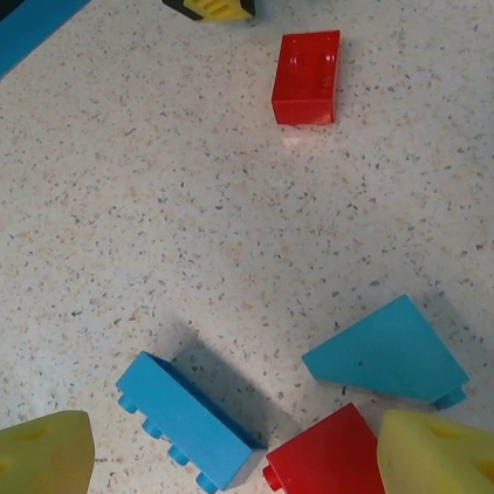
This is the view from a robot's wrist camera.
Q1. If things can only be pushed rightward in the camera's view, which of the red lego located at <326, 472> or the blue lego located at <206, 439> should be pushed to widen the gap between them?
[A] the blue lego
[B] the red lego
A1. B

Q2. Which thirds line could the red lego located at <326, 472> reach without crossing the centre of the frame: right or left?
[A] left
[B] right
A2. B

